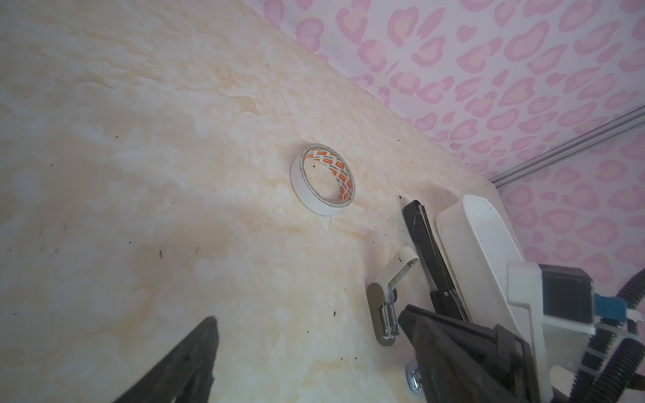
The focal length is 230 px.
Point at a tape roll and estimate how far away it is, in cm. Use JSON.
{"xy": [316, 151], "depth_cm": 31.6}
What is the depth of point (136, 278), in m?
0.170
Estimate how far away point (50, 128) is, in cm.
17.8
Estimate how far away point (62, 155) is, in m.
0.176
